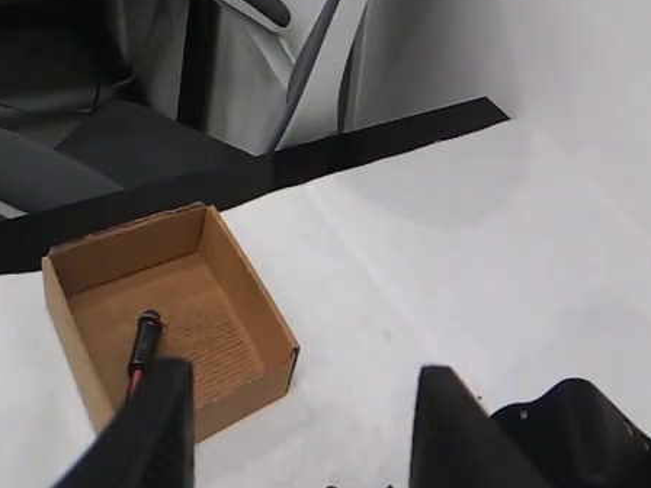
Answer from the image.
Looking at this photo, what's the depth of the point at <645, 385>? Answer: 0.552 metres.
Which is the more distant of the point at <468, 71> and the point at <346, 310>? Answer: The point at <468, 71>.
the point at <121, 353> or the point at <54, 230> nearer to camera Answer: The point at <121, 353>.
Depth to the point at <106, 328>, please. Answer: 0.482 metres.
How far into the scene is the point at <211, 459>, counting from the camera? Answer: 0.429 metres.
In three-dimensional space, how far apart are the point at <211, 459> and the point at <121, 353>? Answer: 0.094 metres.
